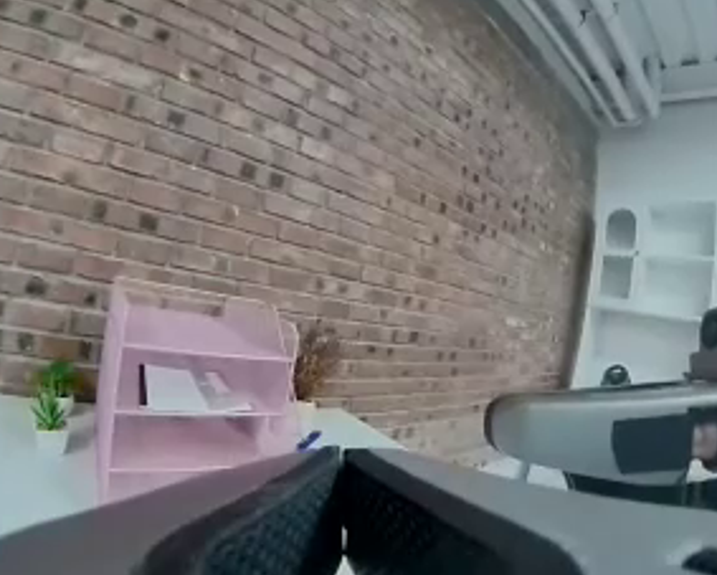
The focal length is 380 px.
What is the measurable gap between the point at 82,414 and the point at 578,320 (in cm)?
257.7

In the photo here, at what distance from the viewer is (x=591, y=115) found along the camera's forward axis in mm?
2312

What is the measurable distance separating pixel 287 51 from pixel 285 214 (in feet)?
1.39

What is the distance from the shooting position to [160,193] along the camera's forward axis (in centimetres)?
72.7

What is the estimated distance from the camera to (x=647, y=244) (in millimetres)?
1917

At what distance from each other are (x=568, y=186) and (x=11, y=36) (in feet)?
8.18

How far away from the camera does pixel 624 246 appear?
202.1 centimetres

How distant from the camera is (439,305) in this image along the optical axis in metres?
1.37

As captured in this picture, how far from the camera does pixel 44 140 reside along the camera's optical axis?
56.1cm

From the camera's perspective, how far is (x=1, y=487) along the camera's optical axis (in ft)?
1.14

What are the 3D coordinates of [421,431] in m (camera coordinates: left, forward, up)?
(-0.242, 1.402, -0.547)

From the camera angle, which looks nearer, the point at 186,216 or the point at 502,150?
the point at 186,216

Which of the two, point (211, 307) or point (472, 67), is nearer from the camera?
point (211, 307)

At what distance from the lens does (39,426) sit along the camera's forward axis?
17.45 inches

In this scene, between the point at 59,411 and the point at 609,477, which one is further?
the point at 59,411

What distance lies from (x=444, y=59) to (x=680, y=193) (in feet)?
5.98

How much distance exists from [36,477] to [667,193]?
2989mm

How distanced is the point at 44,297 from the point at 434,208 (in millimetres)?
1146

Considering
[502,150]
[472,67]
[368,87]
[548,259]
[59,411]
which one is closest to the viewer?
[59,411]

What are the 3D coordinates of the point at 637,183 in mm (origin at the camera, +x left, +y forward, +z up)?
(-1831, 2166, 652)

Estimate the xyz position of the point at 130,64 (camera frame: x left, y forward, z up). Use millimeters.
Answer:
(468, 637, 461)

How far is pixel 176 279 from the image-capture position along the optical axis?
2.537 ft

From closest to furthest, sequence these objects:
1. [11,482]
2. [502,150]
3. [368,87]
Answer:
[11,482], [368,87], [502,150]
